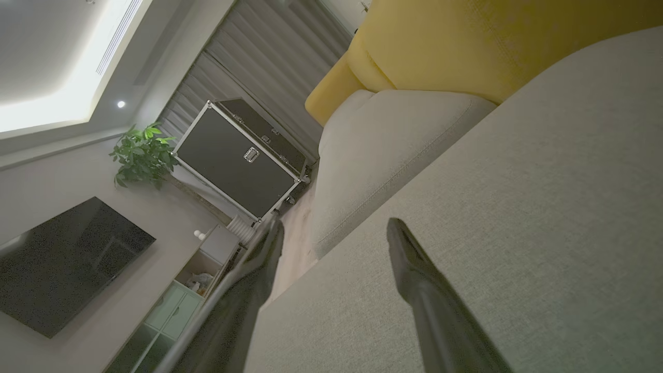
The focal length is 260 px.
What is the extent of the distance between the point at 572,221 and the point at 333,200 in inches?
21.77

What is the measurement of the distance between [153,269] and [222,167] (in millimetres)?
1221

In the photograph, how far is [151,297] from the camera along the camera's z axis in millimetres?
2313

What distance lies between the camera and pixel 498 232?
0.720ft

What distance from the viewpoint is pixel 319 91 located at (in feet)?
8.648

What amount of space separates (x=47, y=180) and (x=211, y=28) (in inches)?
95.26

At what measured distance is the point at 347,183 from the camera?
0.699 metres

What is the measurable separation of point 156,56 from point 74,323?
2.966 meters

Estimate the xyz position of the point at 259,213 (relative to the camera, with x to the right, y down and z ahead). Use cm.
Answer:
(-82.8, 7.0, 290.9)

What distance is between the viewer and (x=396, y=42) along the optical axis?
837 millimetres

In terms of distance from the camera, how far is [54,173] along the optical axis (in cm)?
238.4

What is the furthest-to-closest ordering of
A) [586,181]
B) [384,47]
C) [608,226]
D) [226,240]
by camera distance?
[226,240] → [384,47] → [586,181] → [608,226]

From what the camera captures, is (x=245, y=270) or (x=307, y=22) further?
(x=307, y=22)

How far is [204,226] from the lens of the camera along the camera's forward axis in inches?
132.03

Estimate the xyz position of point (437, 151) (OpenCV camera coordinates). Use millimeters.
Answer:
(227, -119, 546)

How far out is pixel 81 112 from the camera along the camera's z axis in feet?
8.461

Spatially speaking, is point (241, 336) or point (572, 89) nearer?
point (241, 336)

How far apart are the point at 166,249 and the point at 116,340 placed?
1.006 m

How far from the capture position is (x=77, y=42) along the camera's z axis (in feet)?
6.651

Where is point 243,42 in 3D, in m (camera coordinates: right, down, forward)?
(-1.112, -2.081, 3.175)

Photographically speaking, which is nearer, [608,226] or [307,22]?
[608,226]

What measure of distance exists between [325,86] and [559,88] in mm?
2561

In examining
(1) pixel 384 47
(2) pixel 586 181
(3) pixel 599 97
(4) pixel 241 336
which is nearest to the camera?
(4) pixel 241 336
